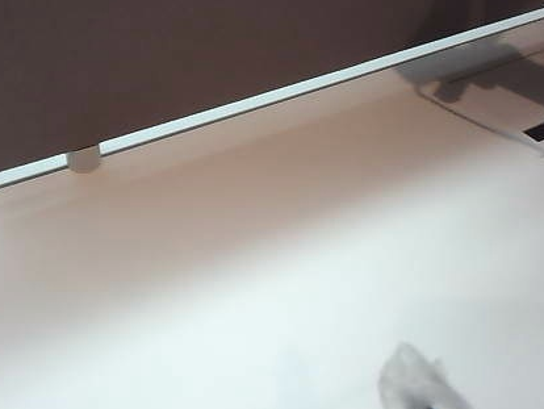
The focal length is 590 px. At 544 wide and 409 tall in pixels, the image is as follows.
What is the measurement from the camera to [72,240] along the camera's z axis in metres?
0.363

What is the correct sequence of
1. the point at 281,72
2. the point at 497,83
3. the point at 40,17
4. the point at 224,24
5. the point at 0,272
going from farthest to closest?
1. the point at 497,83
2. the point at 281,72
3. the point at 224,24
4. the point at 0,272
5. the point at 40,17

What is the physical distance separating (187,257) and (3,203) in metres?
0.128

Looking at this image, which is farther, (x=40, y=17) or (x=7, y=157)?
(x=7, y=157)

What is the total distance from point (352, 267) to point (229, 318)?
8.6 centimetres

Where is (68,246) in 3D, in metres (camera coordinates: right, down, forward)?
(-0.124, 0.026, 0.359)

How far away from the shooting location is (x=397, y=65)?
0.554 meters

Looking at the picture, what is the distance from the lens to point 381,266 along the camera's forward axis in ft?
1.232

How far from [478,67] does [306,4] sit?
0.220m

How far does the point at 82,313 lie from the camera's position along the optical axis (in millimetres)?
326

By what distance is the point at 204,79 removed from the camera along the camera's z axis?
1.344 feet

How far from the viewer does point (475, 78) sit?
0.548 meters

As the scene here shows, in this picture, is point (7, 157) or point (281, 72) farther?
point (281, 72)

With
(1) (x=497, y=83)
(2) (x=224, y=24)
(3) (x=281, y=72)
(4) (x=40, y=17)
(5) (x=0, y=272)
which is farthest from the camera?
(1) (x=497, y=83)

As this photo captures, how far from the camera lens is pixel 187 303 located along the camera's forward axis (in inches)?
13.35

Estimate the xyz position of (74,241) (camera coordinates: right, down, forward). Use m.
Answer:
(-0.122, 0.023, 0.362)

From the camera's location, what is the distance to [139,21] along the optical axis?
1.143 feet

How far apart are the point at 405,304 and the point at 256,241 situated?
0.096m

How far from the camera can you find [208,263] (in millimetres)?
361

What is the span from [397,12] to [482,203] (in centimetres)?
16.7

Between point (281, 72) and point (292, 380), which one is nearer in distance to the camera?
point (292, 380)

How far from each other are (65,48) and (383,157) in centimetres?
24.2

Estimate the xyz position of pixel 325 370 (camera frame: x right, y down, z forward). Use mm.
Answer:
(27, 86, 319)
